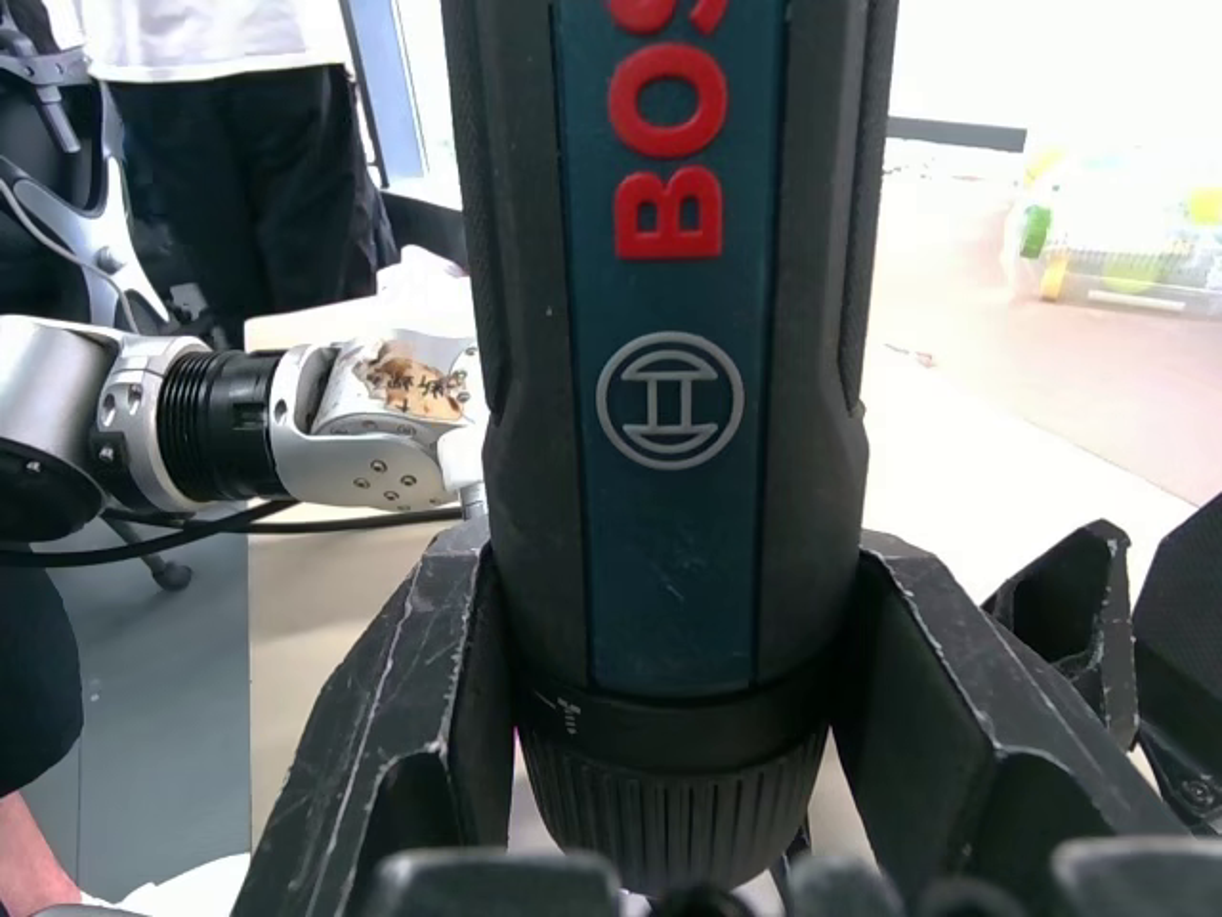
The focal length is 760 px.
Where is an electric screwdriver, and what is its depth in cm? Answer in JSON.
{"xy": [673, 157], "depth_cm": 5.5}
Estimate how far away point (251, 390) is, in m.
0.266
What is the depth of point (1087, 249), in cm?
52.5
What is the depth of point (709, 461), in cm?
6.1
